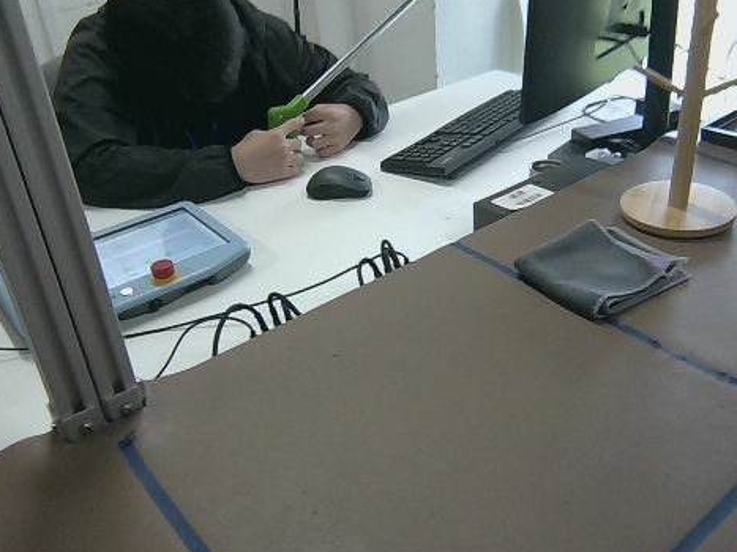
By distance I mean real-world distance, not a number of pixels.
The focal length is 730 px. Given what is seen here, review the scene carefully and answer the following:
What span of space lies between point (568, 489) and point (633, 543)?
0.186 ft

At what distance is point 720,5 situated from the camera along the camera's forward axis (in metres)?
0.71

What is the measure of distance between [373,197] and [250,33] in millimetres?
485

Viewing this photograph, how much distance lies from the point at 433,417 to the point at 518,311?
0.546ft

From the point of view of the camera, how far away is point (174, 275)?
95.2 centimetres

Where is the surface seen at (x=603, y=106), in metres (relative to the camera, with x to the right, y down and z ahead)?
(0.462, -0.333, 1.419)

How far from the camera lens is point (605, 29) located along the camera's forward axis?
1.08 m

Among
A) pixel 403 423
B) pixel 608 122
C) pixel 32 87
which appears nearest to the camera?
pixel 32 87

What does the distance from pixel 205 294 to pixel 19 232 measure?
46.6 centimetres

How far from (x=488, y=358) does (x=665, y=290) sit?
20.2 centimetres

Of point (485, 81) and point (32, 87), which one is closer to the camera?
point (32, 87)

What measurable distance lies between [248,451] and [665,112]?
0.87m

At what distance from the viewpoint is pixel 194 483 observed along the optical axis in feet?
1.77

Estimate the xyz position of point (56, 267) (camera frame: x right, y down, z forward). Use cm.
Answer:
(-21.7, -0.6, 52.5)

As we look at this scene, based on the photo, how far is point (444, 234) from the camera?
1.05 metres

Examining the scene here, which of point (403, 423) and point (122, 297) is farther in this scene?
point (122, 297)

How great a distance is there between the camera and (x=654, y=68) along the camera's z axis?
3.692 feet

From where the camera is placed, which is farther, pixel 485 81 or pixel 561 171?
pixel 485 81

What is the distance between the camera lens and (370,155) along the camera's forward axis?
4.360 ft

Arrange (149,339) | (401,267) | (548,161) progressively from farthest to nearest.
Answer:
(548,161), (149,339), (401,267)

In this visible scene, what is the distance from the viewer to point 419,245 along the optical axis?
102.9cm

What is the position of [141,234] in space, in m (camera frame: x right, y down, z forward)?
(-0.323, -0.060, 1.066)

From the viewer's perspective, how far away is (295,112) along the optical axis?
1288 mm
